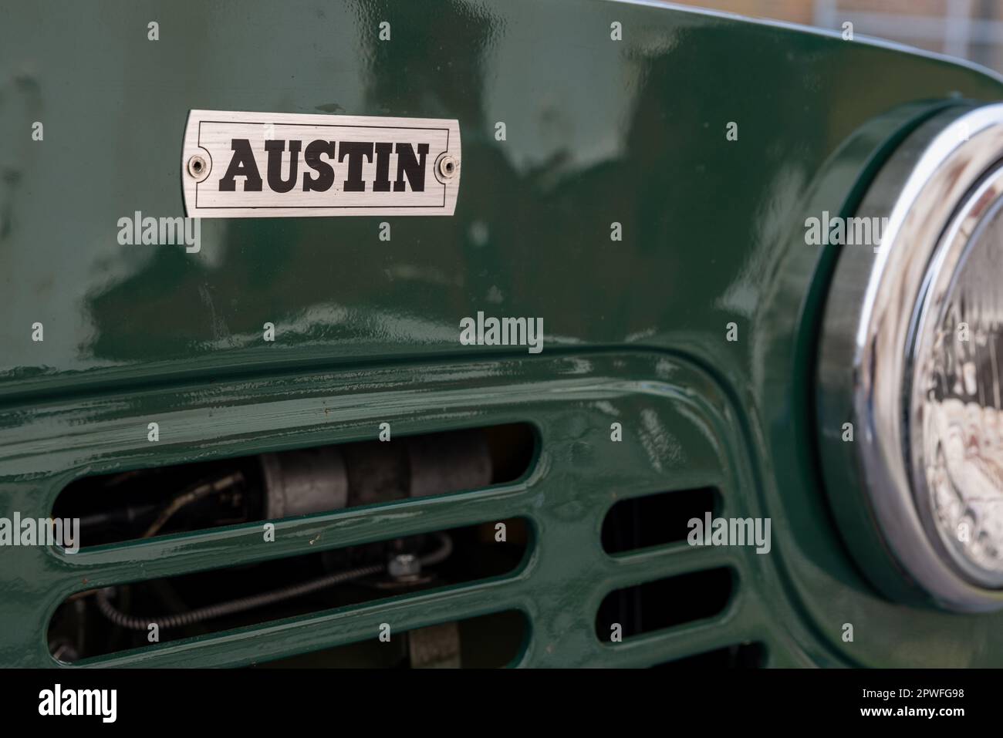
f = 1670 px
Can you tell how far the grille slot @ 431,646 is from the camera? 717 mm
Roughly how far is the black hose @ 253,598 from the grille slot @ 431,646 in the actual scene? 86 mm
Camera distance of the black hose @ 253,598? 676 mm
